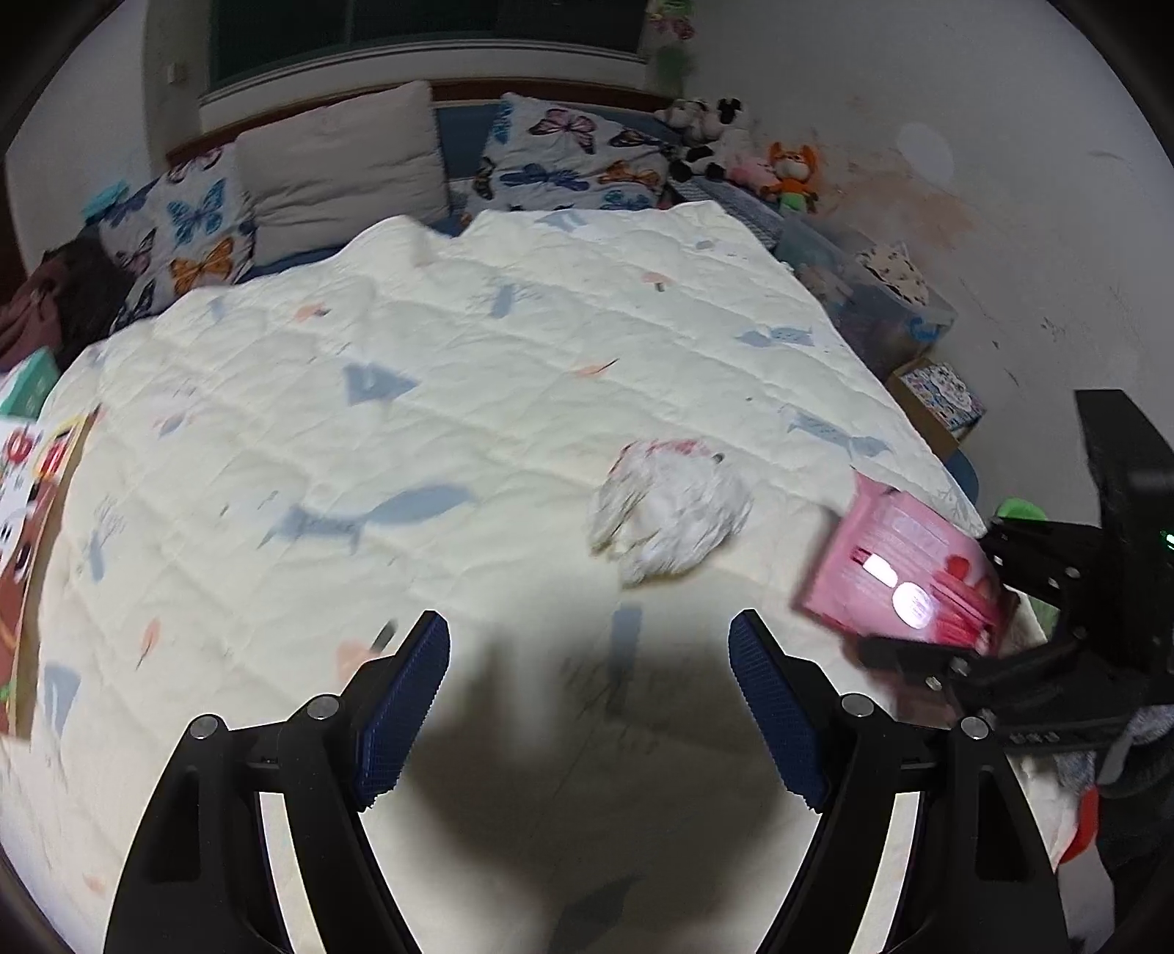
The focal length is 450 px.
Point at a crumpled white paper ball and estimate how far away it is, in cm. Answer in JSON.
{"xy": [668, 514], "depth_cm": 15.9}
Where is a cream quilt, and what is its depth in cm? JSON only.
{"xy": [441, 412], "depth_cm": 22.6}
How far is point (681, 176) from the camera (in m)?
1.20
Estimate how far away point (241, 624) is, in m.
0.15
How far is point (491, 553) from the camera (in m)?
0.18
